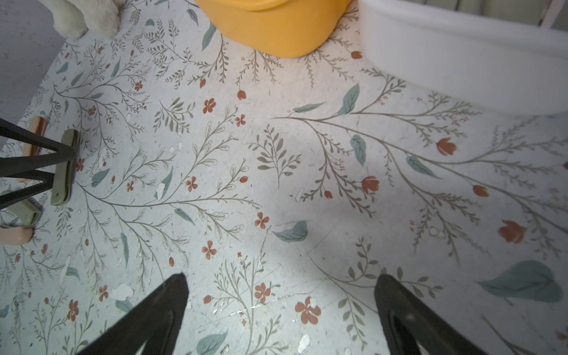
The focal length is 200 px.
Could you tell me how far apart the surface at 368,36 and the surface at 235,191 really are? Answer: 15.1 centimetres
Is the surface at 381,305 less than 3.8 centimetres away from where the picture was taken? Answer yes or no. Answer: no
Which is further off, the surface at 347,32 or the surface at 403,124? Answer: the surface at 347,32
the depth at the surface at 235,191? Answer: 18.1 centimetres
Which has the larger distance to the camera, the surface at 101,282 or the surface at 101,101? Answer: the surface at 101,101
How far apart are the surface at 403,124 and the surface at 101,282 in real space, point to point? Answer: 32.1 centimetres
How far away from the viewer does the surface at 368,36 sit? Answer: 13.5 centimetres
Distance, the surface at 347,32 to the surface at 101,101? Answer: 33.8 centimetres
